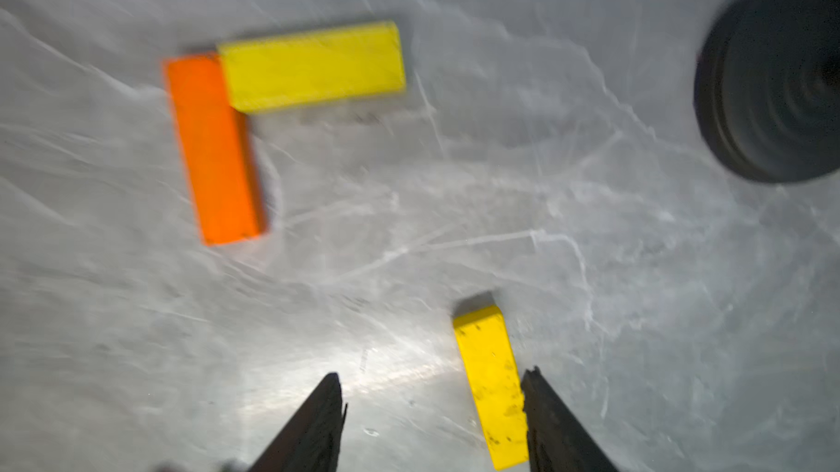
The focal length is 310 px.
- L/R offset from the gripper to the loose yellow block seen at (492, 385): 3.4 centimeters right
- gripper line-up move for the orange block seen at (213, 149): 11.5 centimeters left, 4.4 centimeters up
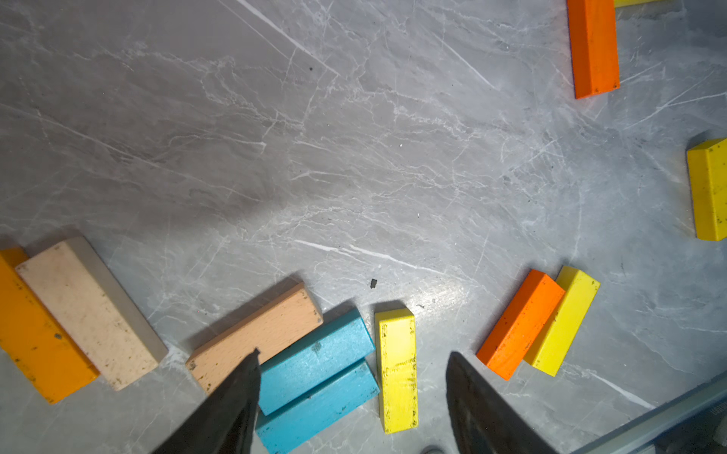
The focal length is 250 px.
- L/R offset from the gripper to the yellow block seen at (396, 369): 3.2 centimeters right
